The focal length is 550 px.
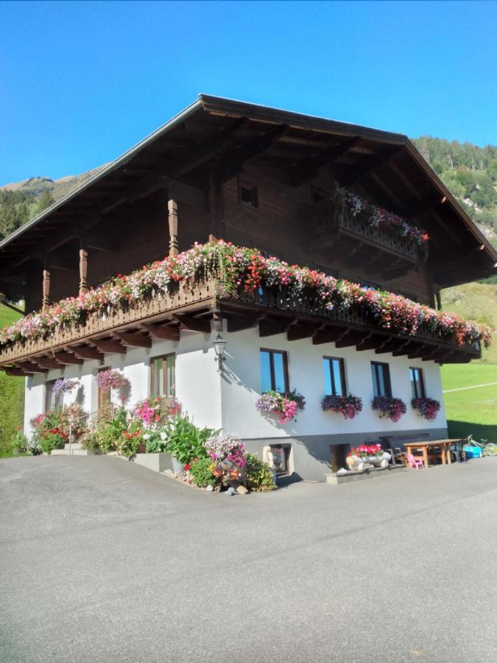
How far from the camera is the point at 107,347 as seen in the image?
1659cm

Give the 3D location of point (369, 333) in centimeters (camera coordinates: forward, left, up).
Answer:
(1686, -373, -6)

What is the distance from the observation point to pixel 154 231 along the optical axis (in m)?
18.0

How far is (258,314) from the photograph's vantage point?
1343 cm

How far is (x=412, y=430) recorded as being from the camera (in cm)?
2088

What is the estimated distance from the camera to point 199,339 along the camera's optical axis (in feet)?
48.4

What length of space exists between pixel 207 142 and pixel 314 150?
452 centimetres

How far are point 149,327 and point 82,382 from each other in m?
5.88

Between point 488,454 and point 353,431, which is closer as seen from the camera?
point 353,431

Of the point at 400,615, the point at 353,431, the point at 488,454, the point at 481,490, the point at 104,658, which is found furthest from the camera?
the point at 488,454

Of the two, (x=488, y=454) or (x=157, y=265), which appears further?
(x=488, y=454)

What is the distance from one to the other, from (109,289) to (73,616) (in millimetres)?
11122

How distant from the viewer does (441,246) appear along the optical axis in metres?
24.6

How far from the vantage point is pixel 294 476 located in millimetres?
15477

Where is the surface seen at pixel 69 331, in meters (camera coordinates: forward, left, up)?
(17.05, 5.59, -0.01)

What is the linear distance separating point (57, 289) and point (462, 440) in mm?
17328

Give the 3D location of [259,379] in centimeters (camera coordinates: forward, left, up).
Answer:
(1516, -31, -132)

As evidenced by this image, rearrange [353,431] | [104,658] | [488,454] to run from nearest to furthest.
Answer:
[104,658]
[353,431]
[488,454]

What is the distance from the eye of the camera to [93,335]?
1587cm

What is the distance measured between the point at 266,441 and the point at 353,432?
4.19 metres

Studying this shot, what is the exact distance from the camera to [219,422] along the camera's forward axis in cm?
1384

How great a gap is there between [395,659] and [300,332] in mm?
11829
